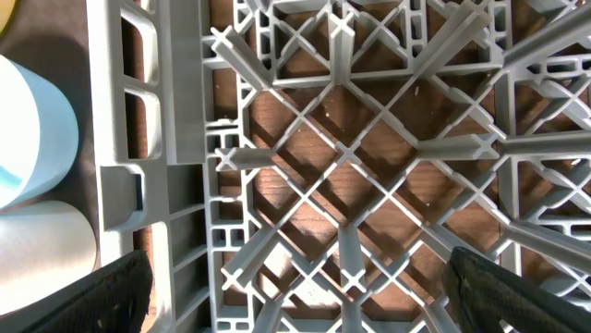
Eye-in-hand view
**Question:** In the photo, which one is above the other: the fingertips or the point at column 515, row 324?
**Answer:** the fingertips

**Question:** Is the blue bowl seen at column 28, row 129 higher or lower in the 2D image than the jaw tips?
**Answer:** higher

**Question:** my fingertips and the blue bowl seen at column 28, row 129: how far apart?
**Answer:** 0.279 m

